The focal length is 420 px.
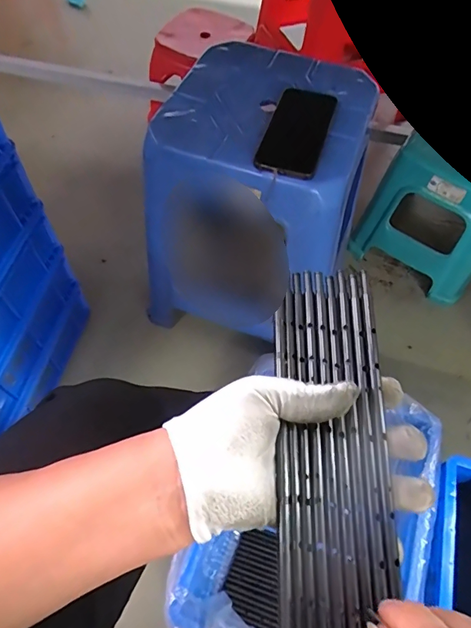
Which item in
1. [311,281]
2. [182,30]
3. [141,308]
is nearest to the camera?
[311,281]

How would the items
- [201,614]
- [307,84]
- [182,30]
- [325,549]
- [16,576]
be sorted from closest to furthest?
[16,576] → [325,549] → [201,614] → [307,84] → [182,30]

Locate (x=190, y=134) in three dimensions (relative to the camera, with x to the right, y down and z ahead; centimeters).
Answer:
(-5.7, -22.9, 53.6)

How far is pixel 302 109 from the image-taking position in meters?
0.548

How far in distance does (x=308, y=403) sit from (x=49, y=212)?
1.067 metres

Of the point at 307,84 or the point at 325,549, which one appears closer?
the point at 325,549

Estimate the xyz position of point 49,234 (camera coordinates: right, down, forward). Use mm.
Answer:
(-291, -125, 658)

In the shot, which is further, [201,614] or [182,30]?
[182,30]

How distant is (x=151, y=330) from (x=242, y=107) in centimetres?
47.3

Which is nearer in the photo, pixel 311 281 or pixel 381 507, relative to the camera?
pixel 381 507

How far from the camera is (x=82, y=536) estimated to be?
0.730 feet

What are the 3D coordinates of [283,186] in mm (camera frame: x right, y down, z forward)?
(58, -155, 512)

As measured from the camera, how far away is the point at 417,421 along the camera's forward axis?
0.676 metres

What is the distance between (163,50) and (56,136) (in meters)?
0.347

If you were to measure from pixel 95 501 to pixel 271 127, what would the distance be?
47.2 cm

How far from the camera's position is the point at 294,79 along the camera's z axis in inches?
24.18

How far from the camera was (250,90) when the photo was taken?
0.592m

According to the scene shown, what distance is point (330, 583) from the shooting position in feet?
0.774

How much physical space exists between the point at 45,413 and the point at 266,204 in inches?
14.03

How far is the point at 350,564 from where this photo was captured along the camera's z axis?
240 mm

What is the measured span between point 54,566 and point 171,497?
68mm

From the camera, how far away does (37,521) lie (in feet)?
0.736

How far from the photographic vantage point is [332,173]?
50.8 centimetres
